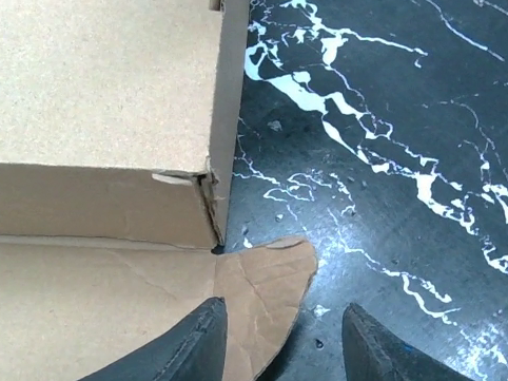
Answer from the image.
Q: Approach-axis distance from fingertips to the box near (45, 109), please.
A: 3.6 cm
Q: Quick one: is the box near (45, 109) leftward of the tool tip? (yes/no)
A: yes
